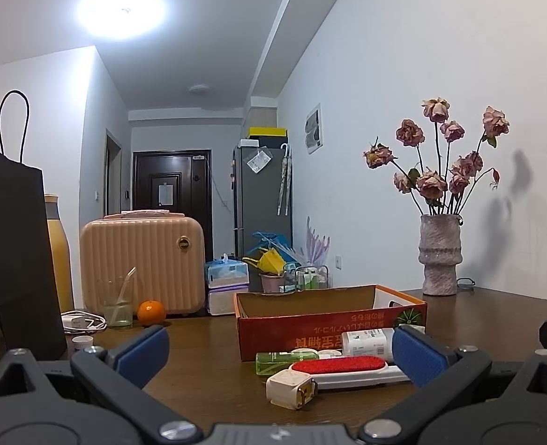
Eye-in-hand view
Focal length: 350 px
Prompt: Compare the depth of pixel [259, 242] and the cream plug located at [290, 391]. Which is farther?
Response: pixel [259, 242]

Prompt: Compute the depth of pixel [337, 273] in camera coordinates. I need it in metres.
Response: 2.342 m

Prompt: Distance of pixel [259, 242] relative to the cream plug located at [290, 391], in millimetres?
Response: 3020 mm

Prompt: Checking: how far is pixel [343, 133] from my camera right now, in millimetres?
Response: 2202 mm

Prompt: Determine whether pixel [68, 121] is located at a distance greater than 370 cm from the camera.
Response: nope

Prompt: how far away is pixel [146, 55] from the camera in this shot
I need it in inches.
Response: 122.6 in

